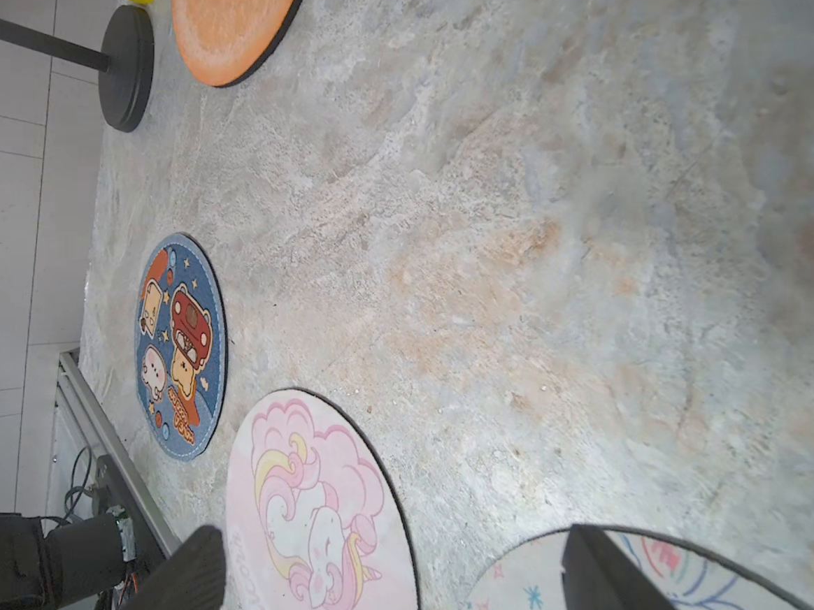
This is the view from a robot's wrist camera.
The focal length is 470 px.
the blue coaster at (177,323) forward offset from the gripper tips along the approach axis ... 29 centimetres
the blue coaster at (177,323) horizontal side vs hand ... Left
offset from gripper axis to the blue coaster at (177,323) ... Left: 19 centimetres, down: 14 centimetres
